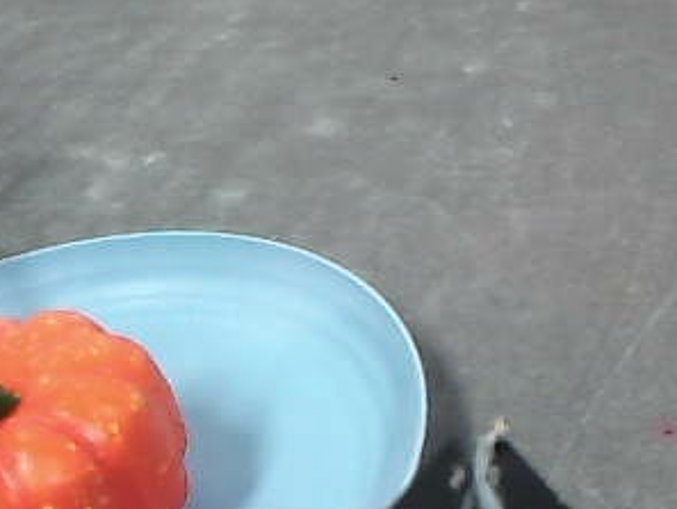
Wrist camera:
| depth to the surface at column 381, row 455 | 28.7 centimeters |
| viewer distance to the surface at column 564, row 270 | 35.5 centimeters |
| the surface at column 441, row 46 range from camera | 53.2 centimeters |
